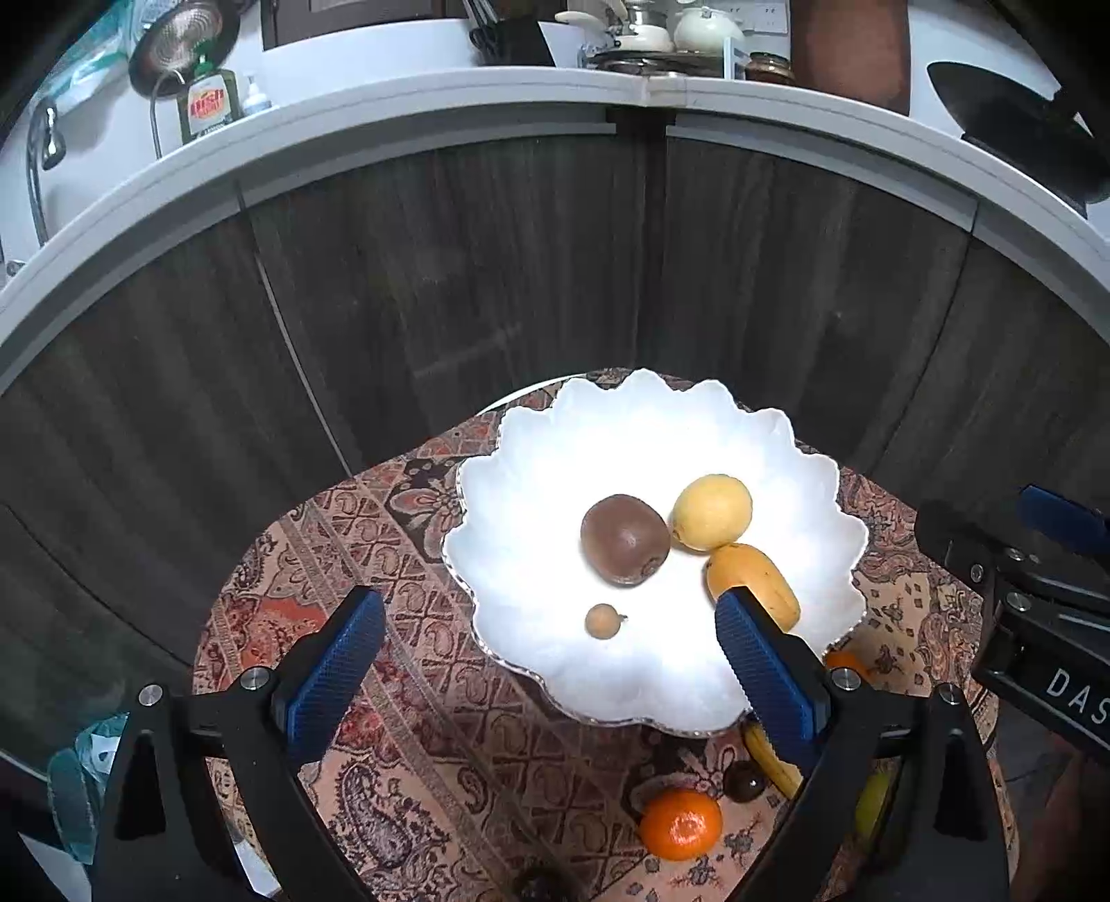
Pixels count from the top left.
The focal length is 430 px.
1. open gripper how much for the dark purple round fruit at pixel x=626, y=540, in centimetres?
About 6.1 centimetres.
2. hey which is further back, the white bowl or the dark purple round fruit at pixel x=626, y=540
The white bowl.
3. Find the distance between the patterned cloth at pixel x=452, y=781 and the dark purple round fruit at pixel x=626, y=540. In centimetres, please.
About 19.1 centimetres.
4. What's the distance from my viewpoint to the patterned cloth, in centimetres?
About 20.6 centimetres.
